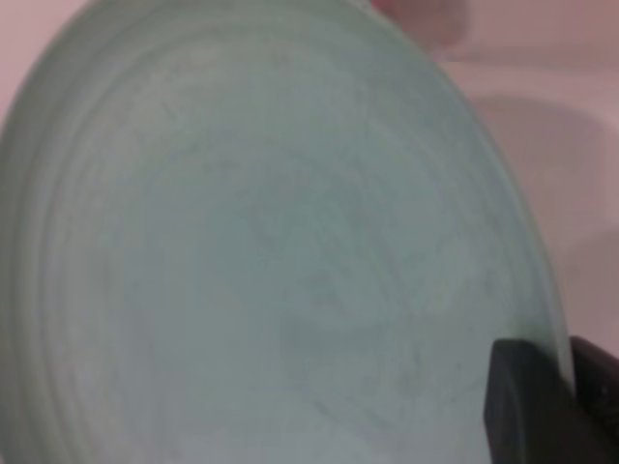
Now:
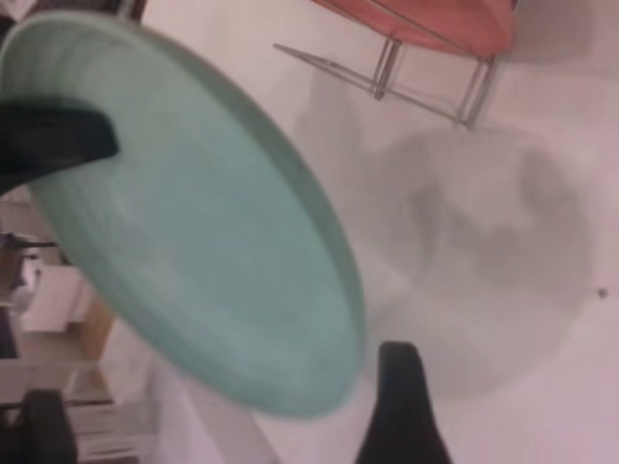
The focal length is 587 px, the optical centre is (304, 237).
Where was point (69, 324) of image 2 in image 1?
out of view
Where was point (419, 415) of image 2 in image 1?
on the gripper
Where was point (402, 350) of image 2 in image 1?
on the gripper
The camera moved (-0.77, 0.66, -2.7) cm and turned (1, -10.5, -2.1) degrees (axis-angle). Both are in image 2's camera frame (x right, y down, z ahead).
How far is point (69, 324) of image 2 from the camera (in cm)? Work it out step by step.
Same point in image 1: out of view, so can't triangulate
Depth by eye ≈ 250.7 cm
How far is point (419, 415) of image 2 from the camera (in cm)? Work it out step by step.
Same point in image 1: it moves with the camera, so can't triangulate
Depth by eye ≈ 9.6 cm
